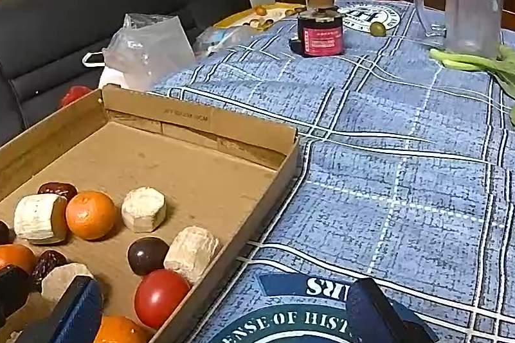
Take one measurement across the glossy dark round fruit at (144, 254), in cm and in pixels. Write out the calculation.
Physical size ≈ 2.5 cm
Edges: (128, 262), (168, 245)
Size in pixels = √((168 − 128)² + (262 − 245)²) = 43 px
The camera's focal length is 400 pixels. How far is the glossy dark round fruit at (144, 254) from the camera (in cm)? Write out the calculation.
Distance = focal length × physical size ÷ size in pixels = 400 × 2.5 ÷ 43 = 23.3 cm
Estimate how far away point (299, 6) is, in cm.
134.7
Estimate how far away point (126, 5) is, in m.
1.10
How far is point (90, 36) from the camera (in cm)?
104.6
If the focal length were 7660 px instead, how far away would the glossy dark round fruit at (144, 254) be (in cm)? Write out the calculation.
Distance = focal length × physical size ÷ size in pixels = 7660 × 2.5 ÷ 43 = 445.3 cm
